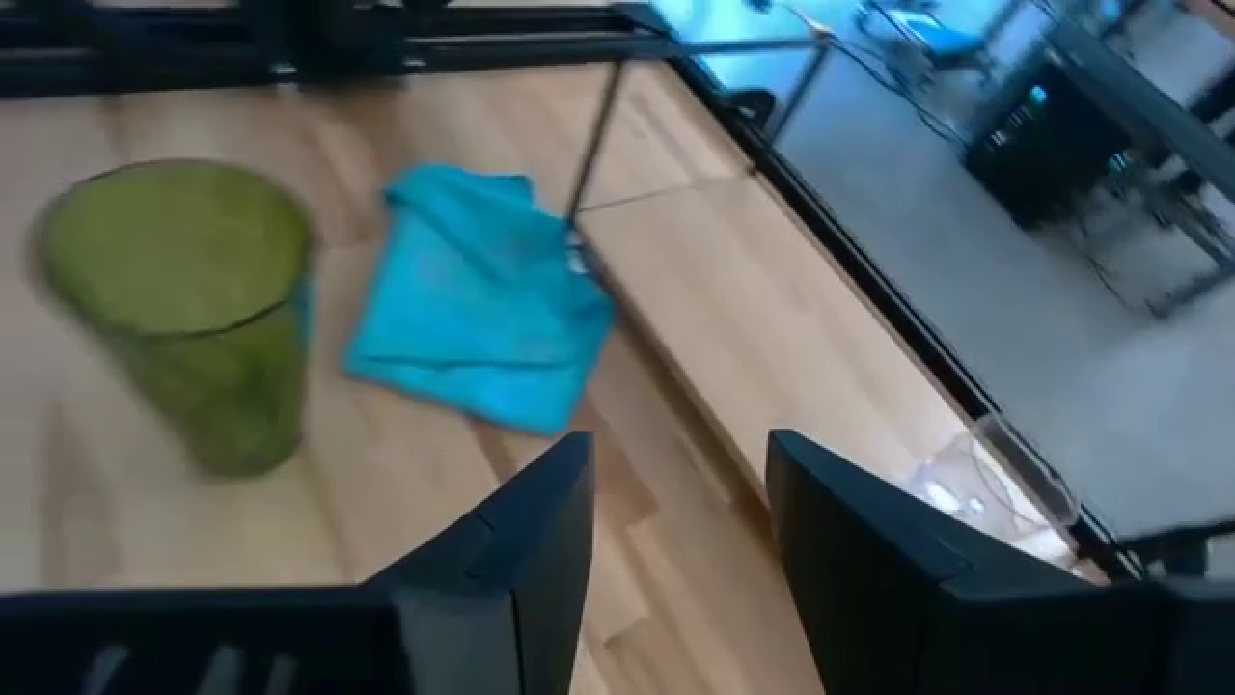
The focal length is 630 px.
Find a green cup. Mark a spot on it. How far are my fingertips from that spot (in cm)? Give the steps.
Where the fingertips would meet: pixel (688, 457), depth ≈ 10.9 cm
Green cup: pixel (184, 311), depth ≈ 29.0 cm
Forward = object depth - fingertip depth = 29.0 - 10.9 = 18.1 cm
Right of the fingertips ≈ -21.8 cm
Down from the fingertips ≈ -3.7 cm
Straight-line distance = √(forward² + right² + down²) = √(18.1² + (-21.8)² + (-3.7)²) = 28.6 cm
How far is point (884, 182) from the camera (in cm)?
250.5
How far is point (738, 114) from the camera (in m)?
0.705
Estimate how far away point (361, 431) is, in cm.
38.3
